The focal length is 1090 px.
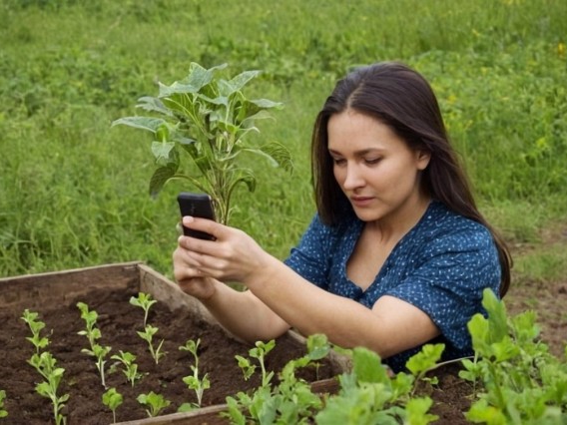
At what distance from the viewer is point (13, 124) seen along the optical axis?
6160 mm

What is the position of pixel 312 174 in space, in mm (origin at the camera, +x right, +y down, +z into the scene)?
(82, -108, 3055)

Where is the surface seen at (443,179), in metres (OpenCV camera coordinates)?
(0.42, -0.09, 2.88)

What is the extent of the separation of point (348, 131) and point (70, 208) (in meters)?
2.74

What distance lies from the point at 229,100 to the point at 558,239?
3468 mm

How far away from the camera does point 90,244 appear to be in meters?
5.07

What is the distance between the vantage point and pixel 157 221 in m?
5.40

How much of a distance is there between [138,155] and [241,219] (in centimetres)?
97

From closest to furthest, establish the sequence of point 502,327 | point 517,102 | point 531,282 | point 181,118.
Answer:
point 502,327
point 181,118
point 531,282
point 517,102

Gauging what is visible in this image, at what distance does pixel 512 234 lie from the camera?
565cm

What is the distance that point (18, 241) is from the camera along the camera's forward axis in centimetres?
495

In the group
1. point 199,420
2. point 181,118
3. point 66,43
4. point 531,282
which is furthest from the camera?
point 66,43

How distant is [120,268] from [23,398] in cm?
101

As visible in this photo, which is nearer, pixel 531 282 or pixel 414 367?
pixel 414 367

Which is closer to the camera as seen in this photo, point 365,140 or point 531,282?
point 365,140

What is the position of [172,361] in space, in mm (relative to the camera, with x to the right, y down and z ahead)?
(-302, 405, 2952)

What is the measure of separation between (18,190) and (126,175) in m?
0.69

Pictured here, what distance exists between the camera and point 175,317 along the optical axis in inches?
131

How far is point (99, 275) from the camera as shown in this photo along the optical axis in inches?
142

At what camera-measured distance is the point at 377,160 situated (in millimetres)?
2749

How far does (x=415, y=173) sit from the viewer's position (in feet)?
9.38

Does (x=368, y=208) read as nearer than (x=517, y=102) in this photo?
Yes

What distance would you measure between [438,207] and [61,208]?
272cm
